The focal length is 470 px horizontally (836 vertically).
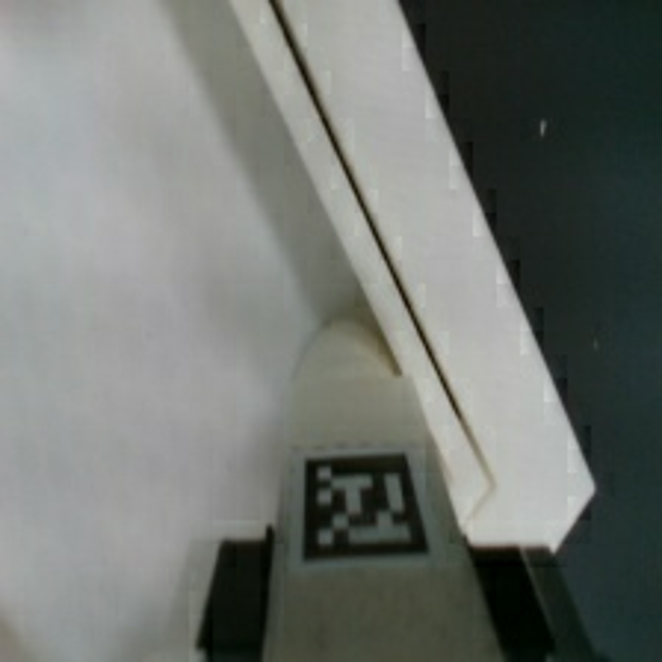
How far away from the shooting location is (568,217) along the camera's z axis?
0.469ft

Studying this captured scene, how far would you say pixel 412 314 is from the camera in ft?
0.383

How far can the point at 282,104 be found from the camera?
10.6 centimetres

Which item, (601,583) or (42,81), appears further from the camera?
(601,583)

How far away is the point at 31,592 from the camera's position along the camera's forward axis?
14.4cm

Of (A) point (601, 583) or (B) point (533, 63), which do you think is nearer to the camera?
(B) point (533, 63)

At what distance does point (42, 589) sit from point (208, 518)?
0.052m

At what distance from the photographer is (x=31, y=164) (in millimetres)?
128

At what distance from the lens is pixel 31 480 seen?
14.0cm

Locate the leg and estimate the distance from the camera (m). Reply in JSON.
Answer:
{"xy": [415, 196], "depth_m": 0.111}

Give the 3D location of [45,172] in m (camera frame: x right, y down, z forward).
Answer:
(-0.079, -0.024, 0.128)

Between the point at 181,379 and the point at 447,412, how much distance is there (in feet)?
0.252

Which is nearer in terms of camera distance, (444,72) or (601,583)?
(444,72)

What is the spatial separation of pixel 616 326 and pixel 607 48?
48mm

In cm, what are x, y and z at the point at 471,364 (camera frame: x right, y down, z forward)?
(3.4, 0.6, 11.7)

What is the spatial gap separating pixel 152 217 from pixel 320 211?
47mm

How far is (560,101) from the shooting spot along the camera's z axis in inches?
5.44

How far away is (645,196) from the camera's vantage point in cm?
14.4
